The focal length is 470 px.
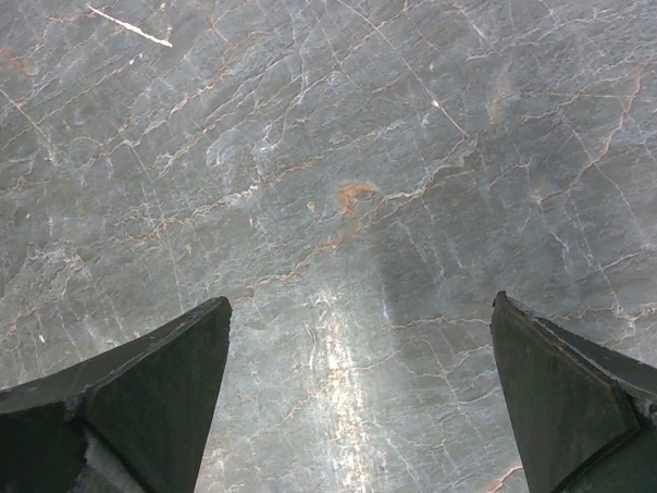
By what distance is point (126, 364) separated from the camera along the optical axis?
9.3 centimetres

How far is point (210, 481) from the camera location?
24.0cm

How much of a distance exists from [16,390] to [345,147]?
16.4 cm

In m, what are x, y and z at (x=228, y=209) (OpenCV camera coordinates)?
(-0.049, -0.019, 0.241)

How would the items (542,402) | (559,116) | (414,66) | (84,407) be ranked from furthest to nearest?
(414,66) → (559,116) → (542,402) → (84,407)

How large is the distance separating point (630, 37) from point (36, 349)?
1.126 feet

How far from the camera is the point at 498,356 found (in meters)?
0.137

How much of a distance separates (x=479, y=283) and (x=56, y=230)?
243 millimetres

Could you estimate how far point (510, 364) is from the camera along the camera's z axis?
12.5cm

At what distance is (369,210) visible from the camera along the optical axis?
0.211m

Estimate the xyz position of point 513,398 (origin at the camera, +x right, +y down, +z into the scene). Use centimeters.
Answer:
(5.0, 4.1, 12.2)

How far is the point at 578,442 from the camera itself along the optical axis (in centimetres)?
8.5

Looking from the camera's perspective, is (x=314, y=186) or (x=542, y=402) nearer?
(x=542, y=402)

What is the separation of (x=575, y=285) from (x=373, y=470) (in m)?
0.118

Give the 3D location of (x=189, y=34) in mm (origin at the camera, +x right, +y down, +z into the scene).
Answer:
(-72, -112, 254)

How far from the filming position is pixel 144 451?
0.304ft

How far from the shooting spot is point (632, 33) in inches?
6.80

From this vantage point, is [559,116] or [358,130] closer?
[559,116]

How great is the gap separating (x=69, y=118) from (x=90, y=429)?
0.260 m

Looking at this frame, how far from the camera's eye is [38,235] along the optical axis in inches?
11.54

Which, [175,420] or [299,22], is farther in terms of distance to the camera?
[299,22]

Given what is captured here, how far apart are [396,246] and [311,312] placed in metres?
0.051

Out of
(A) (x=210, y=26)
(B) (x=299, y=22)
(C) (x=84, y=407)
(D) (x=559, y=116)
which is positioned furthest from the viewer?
(A) (x=210, y=26)
